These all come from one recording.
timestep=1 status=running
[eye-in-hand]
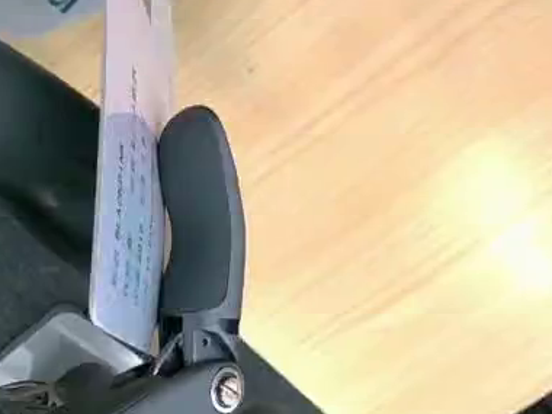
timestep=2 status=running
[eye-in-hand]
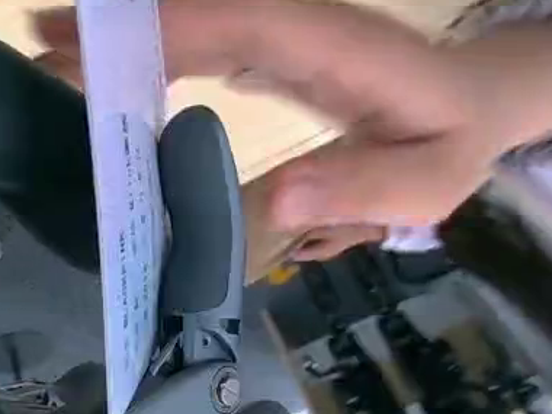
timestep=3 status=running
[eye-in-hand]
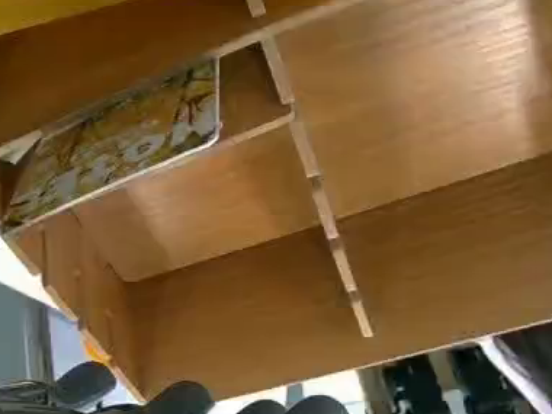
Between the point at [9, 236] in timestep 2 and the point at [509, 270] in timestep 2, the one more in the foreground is the point at [509, 270] in timestep 2.
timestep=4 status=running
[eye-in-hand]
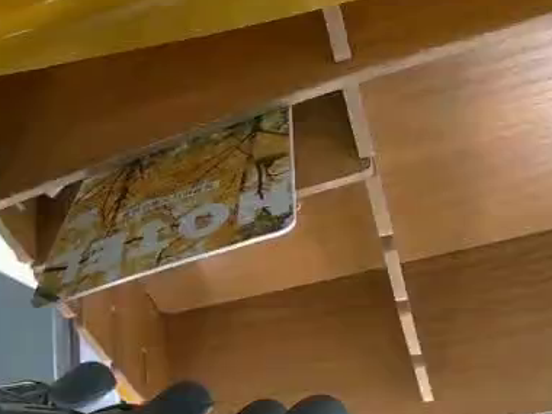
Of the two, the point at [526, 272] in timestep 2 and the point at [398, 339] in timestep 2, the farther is the point at [398, 339] in timestep 2.
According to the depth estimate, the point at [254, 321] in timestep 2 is 2.662 m from the camera.
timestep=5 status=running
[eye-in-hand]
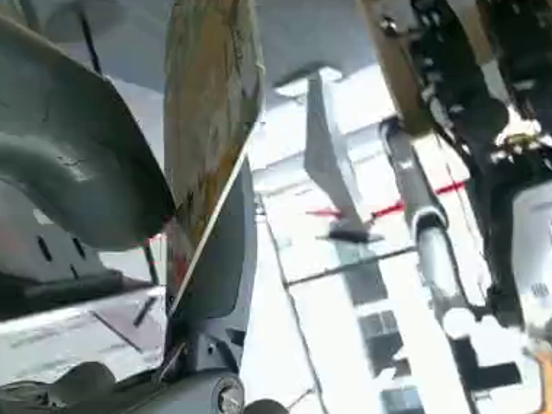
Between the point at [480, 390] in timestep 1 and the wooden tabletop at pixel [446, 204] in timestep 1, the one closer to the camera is the wooden tabletop at pixel [446, 204] in timestep 1.
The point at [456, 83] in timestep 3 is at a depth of 0.237 m.
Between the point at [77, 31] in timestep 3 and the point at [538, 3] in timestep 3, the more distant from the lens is the point at [538, 3] in timestep 3.
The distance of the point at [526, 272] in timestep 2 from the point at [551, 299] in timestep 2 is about 0.043 m.
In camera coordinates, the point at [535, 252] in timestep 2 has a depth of 0.831 m.
